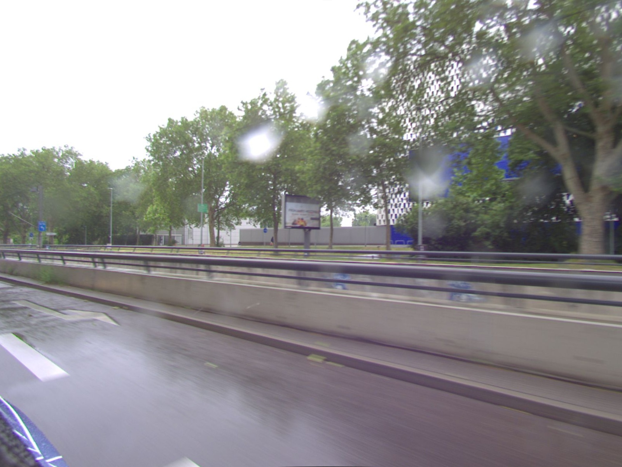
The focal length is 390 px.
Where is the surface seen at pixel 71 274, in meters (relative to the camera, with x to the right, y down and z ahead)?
(-5.45, 0.90, 9.14)

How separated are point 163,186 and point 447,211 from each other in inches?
1660

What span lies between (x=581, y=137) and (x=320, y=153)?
21030mm

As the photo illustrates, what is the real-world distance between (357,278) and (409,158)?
1877 cm

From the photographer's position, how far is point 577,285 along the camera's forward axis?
9841 millimetres

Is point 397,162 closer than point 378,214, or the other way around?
point 397,162

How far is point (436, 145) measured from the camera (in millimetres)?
27305

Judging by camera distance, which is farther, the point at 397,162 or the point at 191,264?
the point at 397,162

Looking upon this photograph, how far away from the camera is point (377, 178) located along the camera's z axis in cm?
3005

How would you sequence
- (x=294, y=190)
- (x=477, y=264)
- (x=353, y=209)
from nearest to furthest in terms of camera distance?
(x=477, y=264) → (x=294, y=190) → (x=353, y=209)

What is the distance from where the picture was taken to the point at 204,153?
172 feet

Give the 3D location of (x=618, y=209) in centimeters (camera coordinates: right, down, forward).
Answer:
(2400, -177, 2910)

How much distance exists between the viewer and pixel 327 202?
150 ft

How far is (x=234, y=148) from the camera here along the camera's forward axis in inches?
1425

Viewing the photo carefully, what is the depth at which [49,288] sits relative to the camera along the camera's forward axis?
40.2 feet

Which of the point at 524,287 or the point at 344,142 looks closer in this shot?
the point at 524,287

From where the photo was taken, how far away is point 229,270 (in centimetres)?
1955

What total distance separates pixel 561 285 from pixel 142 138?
5572 centimetres

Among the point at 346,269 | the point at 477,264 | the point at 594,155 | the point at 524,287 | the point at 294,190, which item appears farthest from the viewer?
the point at 294,190

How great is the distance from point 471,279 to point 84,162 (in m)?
88.4

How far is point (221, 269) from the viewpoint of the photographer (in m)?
20.0

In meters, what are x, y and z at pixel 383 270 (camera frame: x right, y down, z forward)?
(2.58, 1.29, 13.73)

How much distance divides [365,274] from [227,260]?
27.1ft
